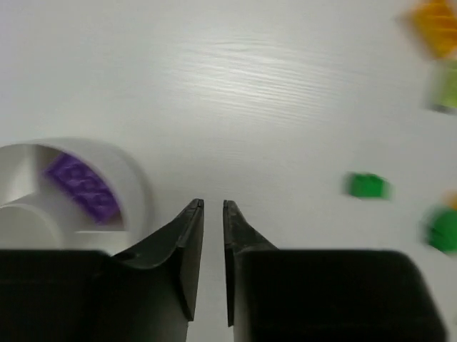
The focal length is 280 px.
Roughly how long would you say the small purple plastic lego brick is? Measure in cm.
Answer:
6 cm.
